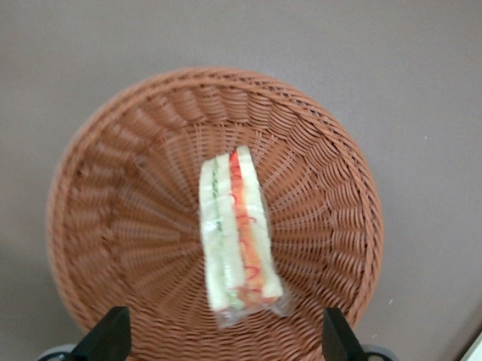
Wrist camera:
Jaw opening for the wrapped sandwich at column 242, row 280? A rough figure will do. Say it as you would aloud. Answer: fifty-one millimetres
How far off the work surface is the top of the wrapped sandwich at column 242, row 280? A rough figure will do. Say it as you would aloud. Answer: one hundred twenty-five millimetres
